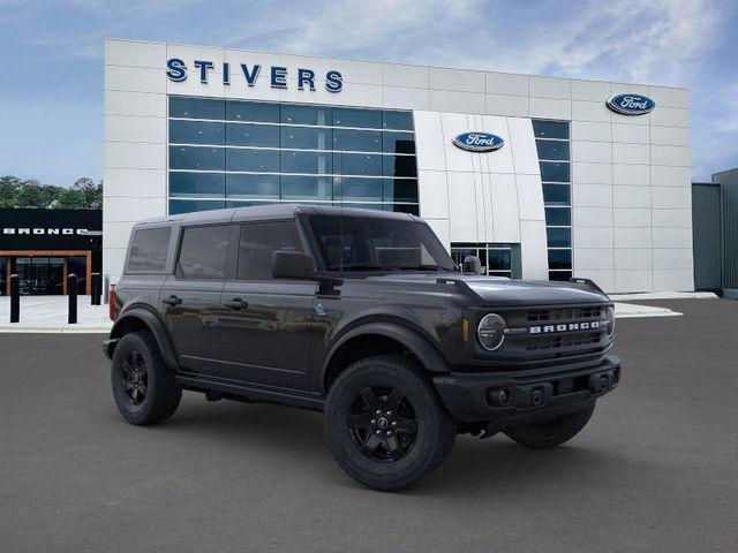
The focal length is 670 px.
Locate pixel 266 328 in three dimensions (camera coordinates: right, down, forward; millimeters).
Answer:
(-802, 412, 5270)

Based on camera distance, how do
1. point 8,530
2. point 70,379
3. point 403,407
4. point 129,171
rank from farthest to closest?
point 129,171 → point 70,379 → point 403,407 → point 8,530

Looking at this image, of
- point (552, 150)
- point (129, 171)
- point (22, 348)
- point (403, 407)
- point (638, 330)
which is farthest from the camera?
point (552, 150)

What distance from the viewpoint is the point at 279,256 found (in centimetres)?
470

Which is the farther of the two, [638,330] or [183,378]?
[638,330]

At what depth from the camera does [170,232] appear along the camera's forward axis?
256 inches

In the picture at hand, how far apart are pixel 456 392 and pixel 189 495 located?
187 centimetres

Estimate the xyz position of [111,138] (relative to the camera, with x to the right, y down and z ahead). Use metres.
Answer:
(-11.26, -6.02, 29.31)

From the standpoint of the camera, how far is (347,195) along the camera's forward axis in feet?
105

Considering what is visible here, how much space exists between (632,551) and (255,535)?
6.60 ft

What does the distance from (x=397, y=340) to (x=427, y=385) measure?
35cm

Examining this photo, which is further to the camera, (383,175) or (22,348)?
(383,175)

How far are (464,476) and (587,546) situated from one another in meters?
1.36

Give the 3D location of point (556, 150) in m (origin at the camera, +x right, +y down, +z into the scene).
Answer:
(9.89, -6.66, 35.41)

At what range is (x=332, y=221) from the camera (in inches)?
217

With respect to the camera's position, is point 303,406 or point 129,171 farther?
point 129,171

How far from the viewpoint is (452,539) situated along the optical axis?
3.65 m

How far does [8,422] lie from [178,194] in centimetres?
2461

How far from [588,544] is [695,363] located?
8.37m

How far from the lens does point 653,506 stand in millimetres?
4207

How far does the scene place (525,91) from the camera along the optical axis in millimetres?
34906

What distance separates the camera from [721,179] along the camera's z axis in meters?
41.8

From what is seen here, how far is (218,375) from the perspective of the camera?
571cm
